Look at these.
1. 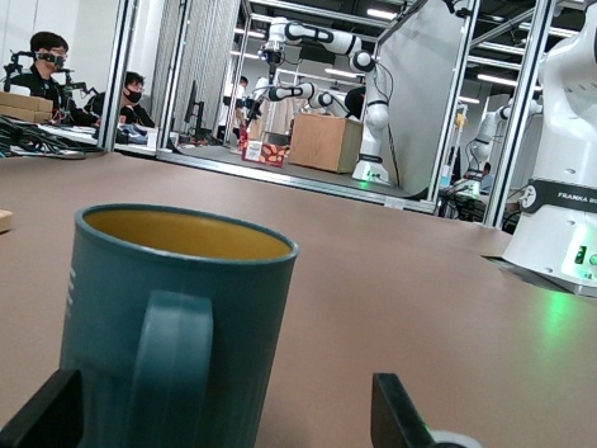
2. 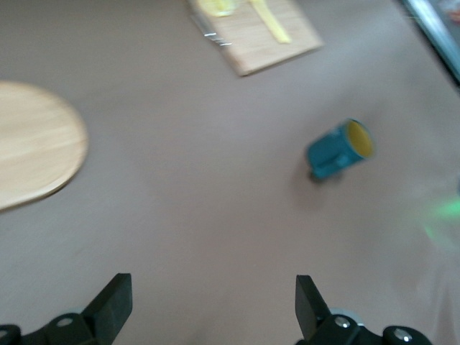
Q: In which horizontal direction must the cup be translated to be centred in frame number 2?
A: Left
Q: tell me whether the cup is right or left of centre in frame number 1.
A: Left
